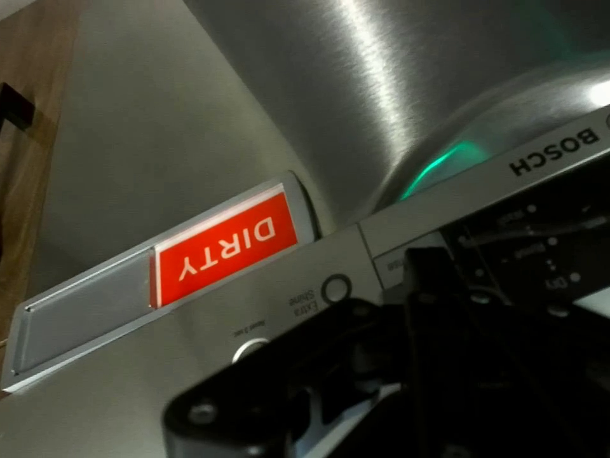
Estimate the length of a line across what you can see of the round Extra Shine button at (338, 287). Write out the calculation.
Actual size ≈ 1.3 cm
Opposite edges: (320, 293), (351, 283)
Apparent size = sqrt((351 - 320)^2 + (293 - 283)^2) = 33 px
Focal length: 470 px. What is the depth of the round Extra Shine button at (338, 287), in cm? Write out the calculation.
Depth = focal length * actual size / apparent size = 470 * 1.3 / 33 = 18.5 cm
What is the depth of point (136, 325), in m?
0.22
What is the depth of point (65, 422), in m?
0.21
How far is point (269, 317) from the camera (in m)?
0.19
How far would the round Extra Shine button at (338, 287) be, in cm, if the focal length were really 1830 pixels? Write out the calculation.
Depth = focal length * actual size / apparent size = 1830 * 1.3 / 33 = 72.1 cm
